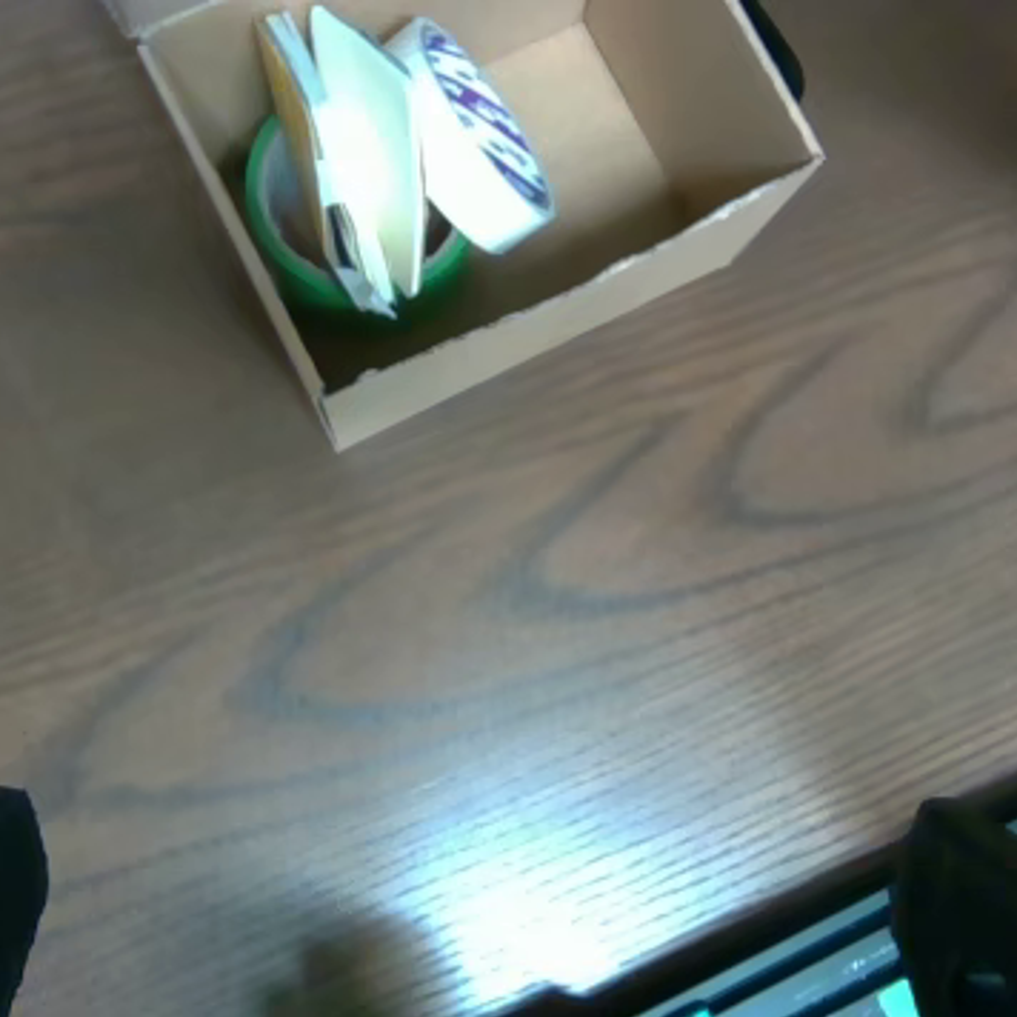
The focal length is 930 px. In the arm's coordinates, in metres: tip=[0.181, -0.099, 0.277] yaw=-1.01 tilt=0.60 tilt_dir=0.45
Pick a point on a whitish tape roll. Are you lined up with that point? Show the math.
Whitish tape roll: pixel (487, 181)
Going straight down, the gripper lands at: (406, 695)
Error right in the image ≈ 0.023 m
Error up in the image ≈ 0.183 m
Image right, in the arm's axes = (cos(yaw), sin(yaw)) = (cos(-1.01), sin(-1.01)) = (0.532, -0.847)
Image up, in the arm's axes = (-sin(yaw), cos(yaw)) = (0.847, 0.532)
Move = error right * image right + error up * image up = 0.023 * (0.532, -0.847) + 0.183 * (0.847, 0.532) = (0.167, 0.078) m
Goal = tip + move = (0.181, -0.099) + (0.167, 0.078) = (0.348, -0.021) m
Length of the move = sqrt(0.167^2 + 0.078^2) = 0.184 m
Lined up (within 0.02 m)? 0.184 >= 0.02, so no
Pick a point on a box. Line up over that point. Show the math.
Box: pixel (638, 81)
Going straight down, the gripper lands at: (406, 695)
Error right in the image ≈ 0.094 m
Error up in the image ≈ 0.262 m
Image right, in the arm's axes = (cos(yaw), sin(yaw)) = (cos(-1.01), sin(-1.01)) = (0.532, -0.847)
Image up, in the arm's axes = (-sin(yaw), cos(yaw)) = (0.847, 0.532)
Move = error right * image right + error up * image up = 0.094 * (0.532, -0.847) + 0.262 * (0.847, 0.532) = (0.272, 0.060) m
Goal = tip + move = (0.181, -0.099) + (0.272, 0.060) = (0.453, -0.039) m
Length of the move = sqrt(0.272^2 + 0.060^2) = 0.279 m
Lined up to begin with (within 0.02 m)? 0.279 >= 0.02, so no
